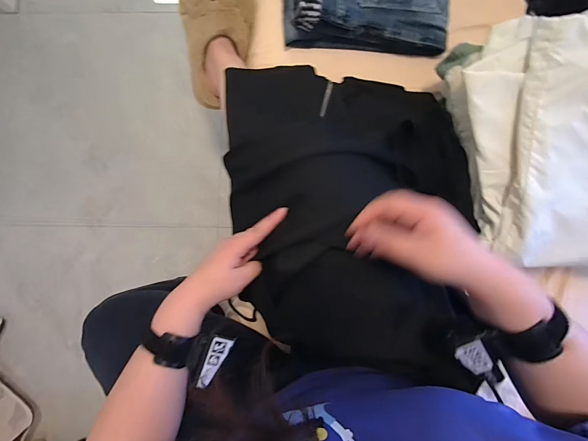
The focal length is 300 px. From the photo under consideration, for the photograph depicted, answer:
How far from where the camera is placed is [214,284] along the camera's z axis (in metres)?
0.37

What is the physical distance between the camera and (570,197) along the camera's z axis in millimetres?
417

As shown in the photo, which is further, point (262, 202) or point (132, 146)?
point (132, 146)

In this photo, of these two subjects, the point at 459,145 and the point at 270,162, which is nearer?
the point at 270,162

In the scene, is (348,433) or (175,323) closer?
(348,433)

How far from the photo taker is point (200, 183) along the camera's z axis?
1.05m

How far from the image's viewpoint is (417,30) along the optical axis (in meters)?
0.54

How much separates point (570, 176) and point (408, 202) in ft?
0.98

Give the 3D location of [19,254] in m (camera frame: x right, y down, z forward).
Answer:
(-0.953, 0.117, 1.045)

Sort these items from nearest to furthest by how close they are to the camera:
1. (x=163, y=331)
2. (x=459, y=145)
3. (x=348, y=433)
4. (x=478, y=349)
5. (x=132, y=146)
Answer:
(x=348, y=433), (x=478, y=349), (x=163, y=331), (x=459, y=145), (x=132, y=146)

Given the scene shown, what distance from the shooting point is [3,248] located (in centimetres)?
105.3

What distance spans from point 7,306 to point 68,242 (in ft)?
0.93

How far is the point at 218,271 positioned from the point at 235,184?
0.464ft

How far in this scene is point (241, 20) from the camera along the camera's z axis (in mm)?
625

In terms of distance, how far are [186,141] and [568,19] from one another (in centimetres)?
100.5

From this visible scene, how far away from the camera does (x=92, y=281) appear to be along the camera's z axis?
1.00m

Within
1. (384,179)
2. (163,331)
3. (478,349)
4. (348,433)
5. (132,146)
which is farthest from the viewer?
(132,146)

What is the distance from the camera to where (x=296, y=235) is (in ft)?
1.20

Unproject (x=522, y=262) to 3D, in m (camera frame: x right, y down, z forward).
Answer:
(0.337, 0.062, 0.444)

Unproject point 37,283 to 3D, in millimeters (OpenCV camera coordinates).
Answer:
(-866, 211, 1013)

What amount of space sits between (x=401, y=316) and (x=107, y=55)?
128.2 cm

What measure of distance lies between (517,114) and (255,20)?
0.53 m

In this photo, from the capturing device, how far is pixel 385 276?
372mm
